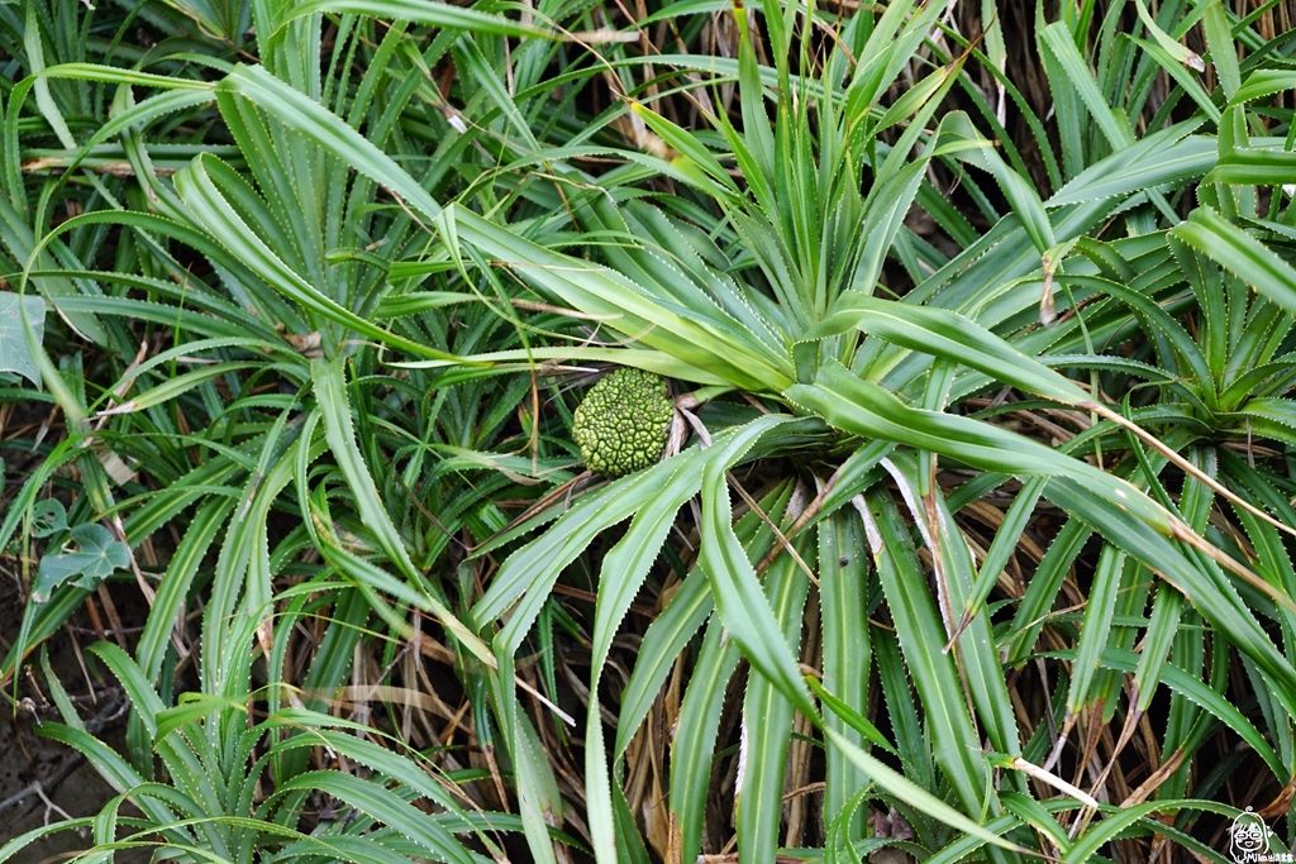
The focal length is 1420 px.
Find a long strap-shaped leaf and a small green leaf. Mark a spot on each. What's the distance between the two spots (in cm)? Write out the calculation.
Long strap-shaped leaf: pixel (371, 492), depth ≈ 209.9 cm
Small green leaf: pixel (82, 561), depth ≈ 233.2 cm
Difference across the image ≈ 53.3 cm
Depth difference = 233.2 − 209.9 = 23.3 cm
Distance = √(difference across the image² + depth difference²) = √(53.3² + 23.3²) = 58.2 cm
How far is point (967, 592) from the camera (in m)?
1.979
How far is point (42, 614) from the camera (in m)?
2.415
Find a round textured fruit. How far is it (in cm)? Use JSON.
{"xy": [624, 423], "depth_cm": 211.3}
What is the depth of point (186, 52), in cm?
256.5
